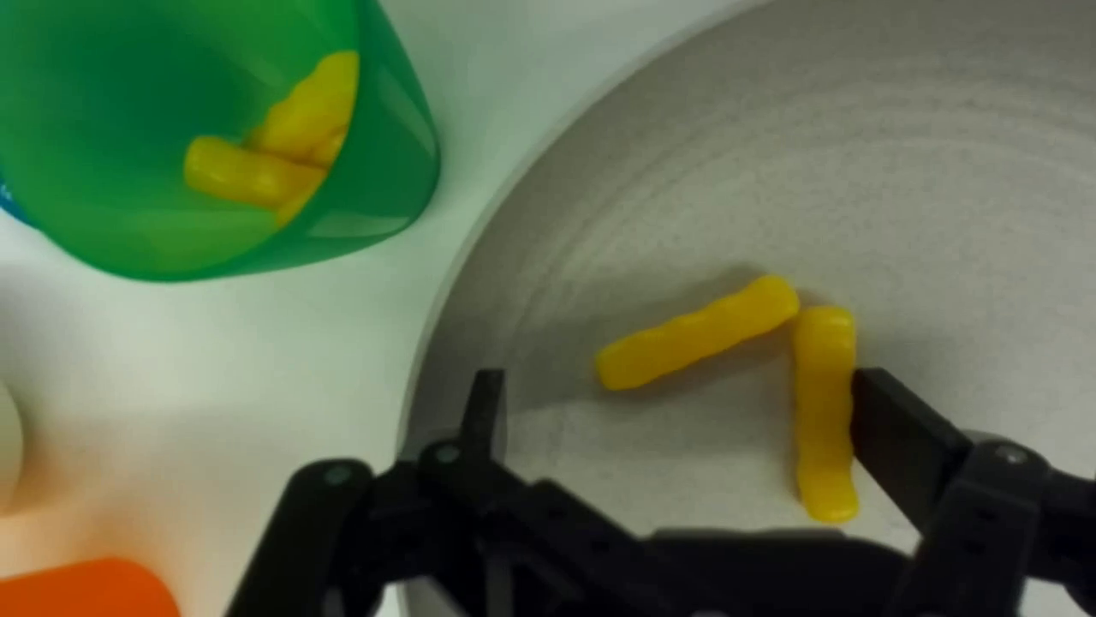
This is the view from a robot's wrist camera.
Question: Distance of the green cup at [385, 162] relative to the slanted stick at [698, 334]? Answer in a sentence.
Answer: As the crow flies, the slanted stick at [698, 334] to the green cup at [385, 162] is 87 mm.

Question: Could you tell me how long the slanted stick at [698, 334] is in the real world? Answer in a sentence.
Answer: The object referred to as the slanted stick at [698, 334] is roughly 55 mm long.

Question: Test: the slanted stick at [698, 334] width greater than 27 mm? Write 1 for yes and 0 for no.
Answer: 0

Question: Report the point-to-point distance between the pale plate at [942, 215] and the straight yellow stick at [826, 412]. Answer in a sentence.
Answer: The actual distance between the pale plate at [942, 215] and the straight yellow stick at [826, 412] is close to 58 mm.

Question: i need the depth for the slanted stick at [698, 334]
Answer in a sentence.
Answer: The estimated depth of the slanted stick at [698, 334] from the camera is 162 mm.

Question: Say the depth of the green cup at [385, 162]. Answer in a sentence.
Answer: From where the picture was taken, the green cup at [385, 162] is about 128 mm away.

